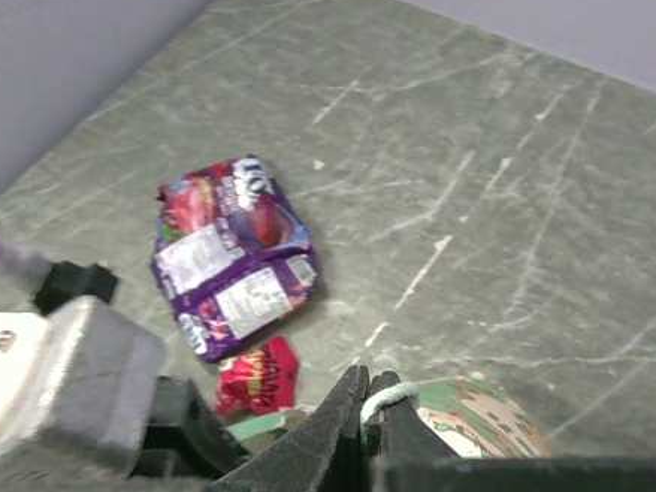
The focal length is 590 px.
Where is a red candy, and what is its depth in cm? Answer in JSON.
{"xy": [256, 380], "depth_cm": 51.6}
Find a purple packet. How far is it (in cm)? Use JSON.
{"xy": [232, 257], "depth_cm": 57.2}
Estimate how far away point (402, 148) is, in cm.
65.5
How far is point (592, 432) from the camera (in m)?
0.492
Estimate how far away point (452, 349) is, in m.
0.541
